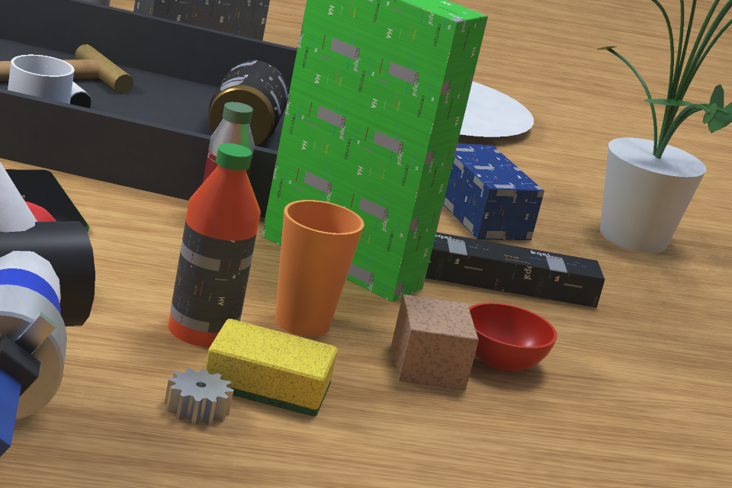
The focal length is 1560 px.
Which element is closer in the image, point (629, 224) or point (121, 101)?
point (629, 224)

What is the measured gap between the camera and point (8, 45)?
80.61 inches

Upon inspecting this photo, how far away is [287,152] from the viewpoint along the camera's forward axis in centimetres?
161.2

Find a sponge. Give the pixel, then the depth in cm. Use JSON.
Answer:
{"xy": [272, 366], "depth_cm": 132.5}

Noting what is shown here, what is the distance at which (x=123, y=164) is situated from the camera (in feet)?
5.571

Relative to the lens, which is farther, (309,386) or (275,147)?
(275,147)

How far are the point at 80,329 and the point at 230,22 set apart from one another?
855 mm

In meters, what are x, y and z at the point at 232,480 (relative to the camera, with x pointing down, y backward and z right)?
(0.185, -1.221, -0.104)

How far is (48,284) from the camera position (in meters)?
1.166

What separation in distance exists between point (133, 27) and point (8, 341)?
1045mm

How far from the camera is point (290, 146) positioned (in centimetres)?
160.8

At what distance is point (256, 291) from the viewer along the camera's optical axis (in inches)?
60.44

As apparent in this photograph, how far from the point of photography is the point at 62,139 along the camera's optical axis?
169.4 cm

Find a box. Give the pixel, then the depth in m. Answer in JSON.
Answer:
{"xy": [377, 126], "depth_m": 1.538}

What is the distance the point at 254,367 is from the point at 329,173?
1.045 feet

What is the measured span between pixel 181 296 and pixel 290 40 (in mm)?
997

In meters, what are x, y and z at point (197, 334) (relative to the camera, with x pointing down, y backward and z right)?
(0.081, -1.405, -0.151)

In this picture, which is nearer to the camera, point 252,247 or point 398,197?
point 252,247

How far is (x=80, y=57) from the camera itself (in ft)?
6.617
